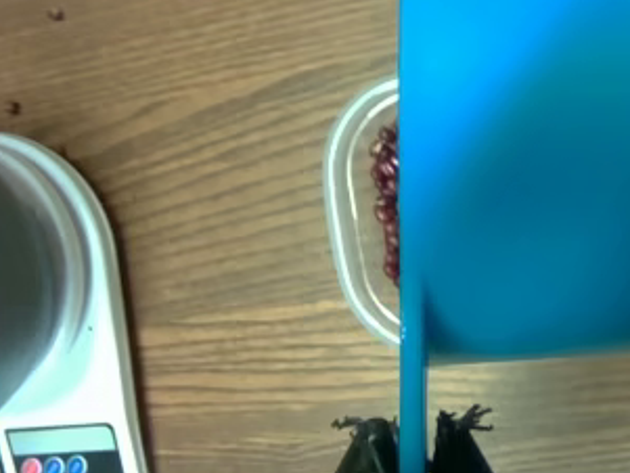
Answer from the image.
Operator: How far away does the point at (145, 268) sit from the point where this was shot? No need to be exact. Spell it out.
Robot: three hundred ninety-one millimetres
Operator: please estimate depth for the tub seen at (338, 212)
No need to be exact. Spell it out.
Robot: two hundred seventy-two millimetres
Operator: what is the distance from camera to the point at (63, 384) minus the distance to the point at (342, 153)
No need to be exact. Spell it out.
Robot: one hundred thirteen millimetres
Operator: Estimate the camera's range to the point at (32, 241). No need to be exact. Spell it out.
Robot: three hundred forty-one millimetres
Operator: What's the 3D distance the point at (536, 444) to the tub seen at (338, 212)? No need to be exact. Spell it out.
Robot: one hundred fifty-five millimetres
Operator: How far does the point at (68, 116) lie from the point of view of this shot? No need to be exact. Spell it out.
Robot: four hundred three millimetres
